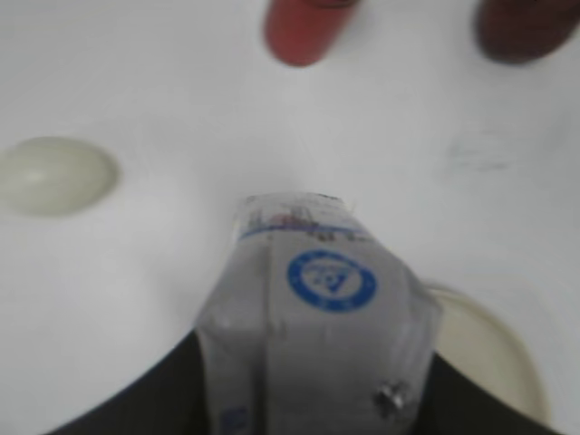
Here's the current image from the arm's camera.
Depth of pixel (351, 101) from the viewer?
about 351 mm
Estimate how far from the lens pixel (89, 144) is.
about 311 mm
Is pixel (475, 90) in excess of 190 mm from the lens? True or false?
true
